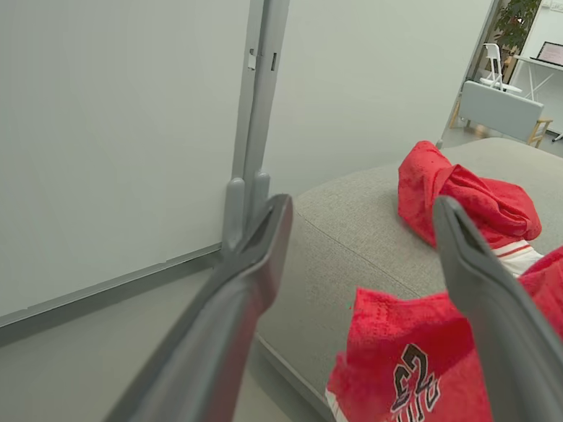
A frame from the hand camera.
**Question:** Does point (159,29) sit beyond the 0.2 m mark from the camera? Answer yes or no.
**Answer:** Yes.

**Question:** distance from camera to point (553,111)? No need to be exact. Tell me briefly.
**Answer:** The depth is 3.10 m.

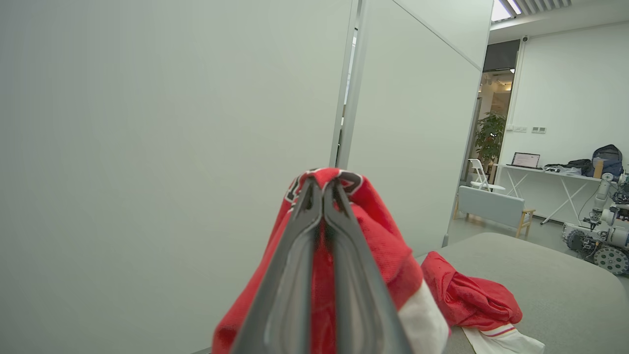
**Question:** Does point (533,71) sit beyond the 7.5 m mark from the camera? Answer yes or no.
**Answer:** No.

**Question:** distance from camera to point (426,134)? No need to be exact. Tell me briefly.
**Answer:** The depth is 1.12 m.

